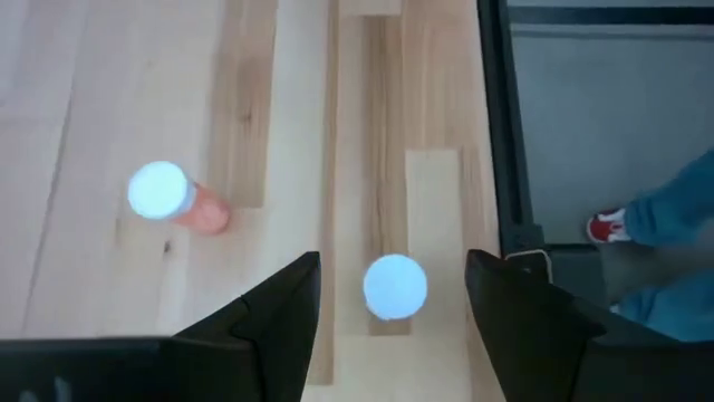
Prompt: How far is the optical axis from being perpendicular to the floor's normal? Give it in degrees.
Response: 76

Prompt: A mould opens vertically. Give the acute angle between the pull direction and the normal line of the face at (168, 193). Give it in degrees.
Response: 3

